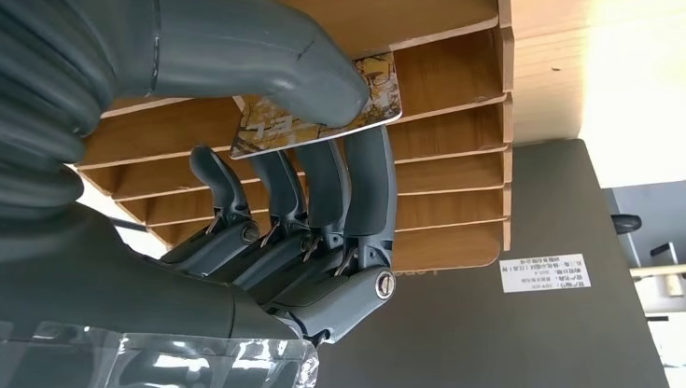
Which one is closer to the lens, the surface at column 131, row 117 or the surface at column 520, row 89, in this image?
the surface at column 131, row 117

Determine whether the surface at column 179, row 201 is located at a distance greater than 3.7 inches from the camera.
yes

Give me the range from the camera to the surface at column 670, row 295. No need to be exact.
~85 inches

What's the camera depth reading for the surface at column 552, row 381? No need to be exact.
~10 inches

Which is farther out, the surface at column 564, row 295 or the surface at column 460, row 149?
the surface at column 564, row 295

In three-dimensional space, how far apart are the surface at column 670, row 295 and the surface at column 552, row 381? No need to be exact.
~102 inches

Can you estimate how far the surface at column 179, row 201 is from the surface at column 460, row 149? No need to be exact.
~6 inches

